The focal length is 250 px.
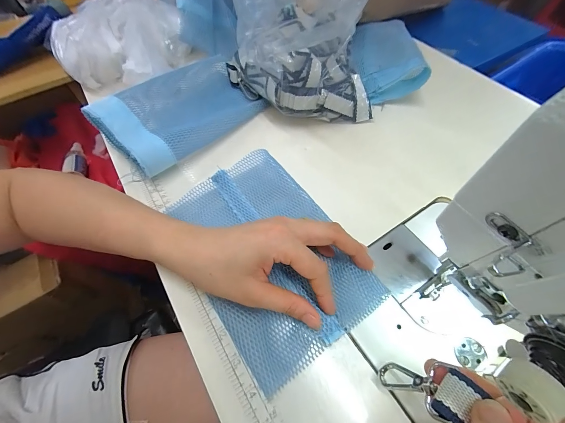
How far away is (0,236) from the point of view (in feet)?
0.812

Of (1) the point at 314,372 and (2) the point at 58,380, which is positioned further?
(2) the point at 58,380

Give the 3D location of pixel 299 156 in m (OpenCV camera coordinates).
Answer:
(0.021, -0.071, 0.327)

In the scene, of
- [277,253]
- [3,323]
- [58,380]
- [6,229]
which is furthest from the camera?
[3,323]

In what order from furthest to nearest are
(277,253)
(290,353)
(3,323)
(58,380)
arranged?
(3,323) > (58,380) > (290,353) > (277,253)

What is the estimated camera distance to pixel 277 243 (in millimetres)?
188

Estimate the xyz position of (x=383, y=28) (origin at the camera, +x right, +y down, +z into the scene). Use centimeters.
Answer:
(17.3, -31.3, 43.5)

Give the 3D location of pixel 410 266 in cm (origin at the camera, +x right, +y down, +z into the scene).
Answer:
(12.5, 5.4, 24.9)

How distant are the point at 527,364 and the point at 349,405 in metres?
0.135

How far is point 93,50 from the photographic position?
14.53 inches

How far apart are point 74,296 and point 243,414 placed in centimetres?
50.0

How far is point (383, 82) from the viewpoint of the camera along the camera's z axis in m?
0.355

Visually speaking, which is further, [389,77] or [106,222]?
[389,77]

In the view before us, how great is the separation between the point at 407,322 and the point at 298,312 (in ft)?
0.330

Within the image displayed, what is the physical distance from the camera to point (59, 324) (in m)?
0.543

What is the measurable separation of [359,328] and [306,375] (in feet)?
0.196

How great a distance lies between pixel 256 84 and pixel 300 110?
0.266ft

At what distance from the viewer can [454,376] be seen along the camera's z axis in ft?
0.498

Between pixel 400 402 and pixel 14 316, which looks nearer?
pixel 400 402

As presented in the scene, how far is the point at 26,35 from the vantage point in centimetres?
45.8

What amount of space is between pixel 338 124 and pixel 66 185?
323mm

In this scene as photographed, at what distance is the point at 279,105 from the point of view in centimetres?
32.0

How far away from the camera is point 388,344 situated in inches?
8.51
